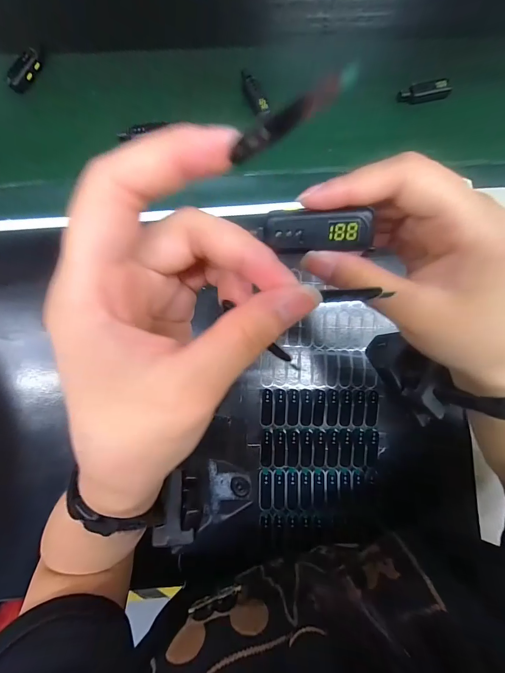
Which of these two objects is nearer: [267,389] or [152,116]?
[267,389]

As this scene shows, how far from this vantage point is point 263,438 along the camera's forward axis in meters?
0.312

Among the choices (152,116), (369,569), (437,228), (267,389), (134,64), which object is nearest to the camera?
(437,228)

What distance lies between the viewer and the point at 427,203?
0.374 feet

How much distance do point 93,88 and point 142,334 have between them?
45.5 centimetres

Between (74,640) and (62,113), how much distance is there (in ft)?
1.659

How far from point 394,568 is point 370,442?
0.434ft

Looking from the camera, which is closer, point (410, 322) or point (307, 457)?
point (410, 322)

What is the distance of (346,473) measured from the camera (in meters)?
0.316

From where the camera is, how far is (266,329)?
0.328 feet

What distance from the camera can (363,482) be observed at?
0.314 metres

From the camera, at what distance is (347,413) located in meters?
0.317

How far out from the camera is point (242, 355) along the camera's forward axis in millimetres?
99

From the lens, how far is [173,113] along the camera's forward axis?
0.459 metres

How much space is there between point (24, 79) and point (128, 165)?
0.404 meters

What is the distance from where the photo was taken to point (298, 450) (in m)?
0.314

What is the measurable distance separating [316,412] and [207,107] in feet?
1.528

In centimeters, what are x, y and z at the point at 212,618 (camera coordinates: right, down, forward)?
(-2.4, 16.9, 18.9)

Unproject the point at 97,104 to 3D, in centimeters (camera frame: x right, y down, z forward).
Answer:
(-19.7, -29.6, 40.3)

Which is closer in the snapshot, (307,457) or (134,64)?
(307,457)

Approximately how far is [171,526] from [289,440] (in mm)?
172

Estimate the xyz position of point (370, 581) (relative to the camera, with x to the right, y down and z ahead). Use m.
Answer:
(0.070, 0.146, 0.189)

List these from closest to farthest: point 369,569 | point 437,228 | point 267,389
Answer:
point 437,228
point 369,569
point 267,389
